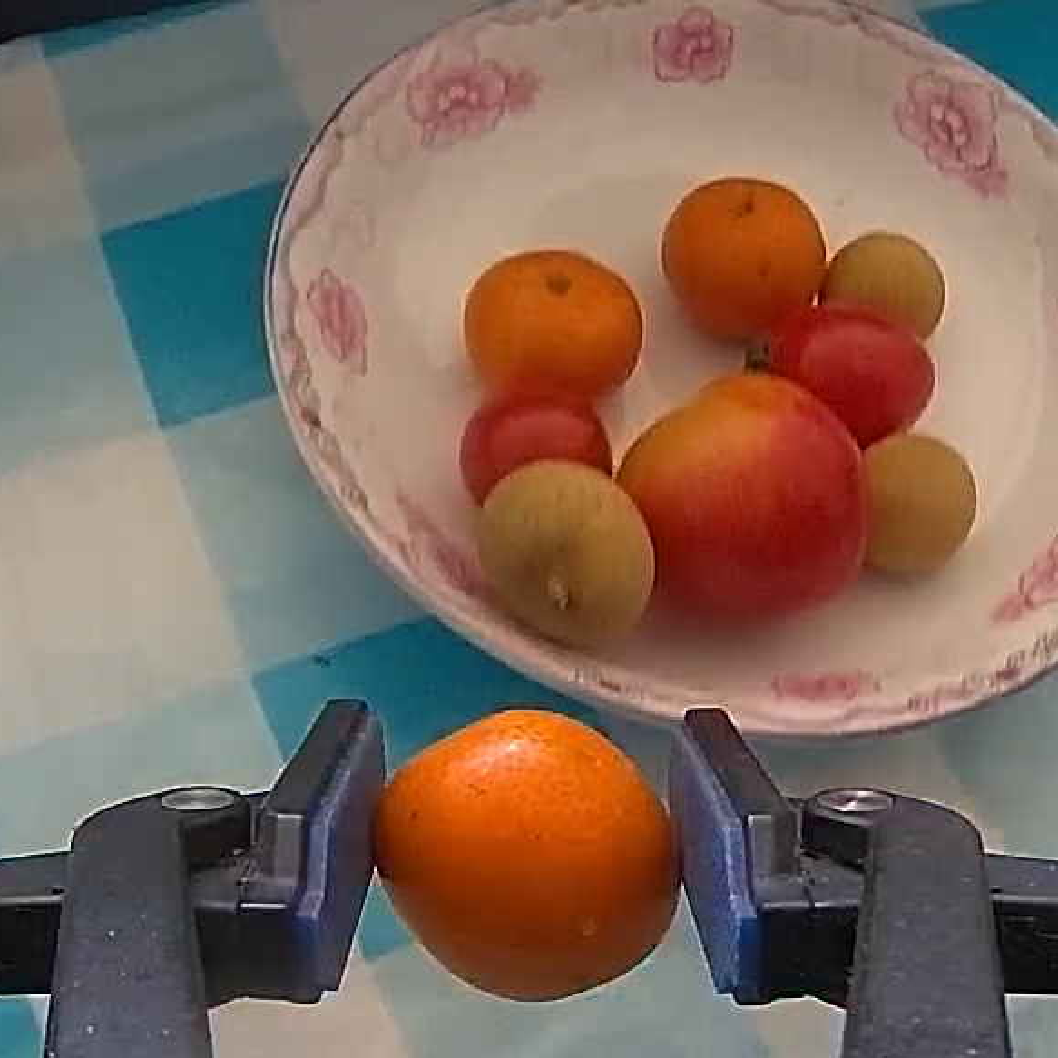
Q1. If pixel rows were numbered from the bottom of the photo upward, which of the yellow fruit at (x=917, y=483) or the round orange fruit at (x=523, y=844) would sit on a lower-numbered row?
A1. the round orange fruit

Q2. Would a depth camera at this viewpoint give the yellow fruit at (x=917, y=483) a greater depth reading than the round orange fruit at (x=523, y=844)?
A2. yes

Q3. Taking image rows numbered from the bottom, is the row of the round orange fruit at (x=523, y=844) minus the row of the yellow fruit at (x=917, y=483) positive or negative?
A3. negative

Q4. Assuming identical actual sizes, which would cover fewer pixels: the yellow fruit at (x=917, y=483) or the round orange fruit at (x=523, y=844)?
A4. the yellow fruit

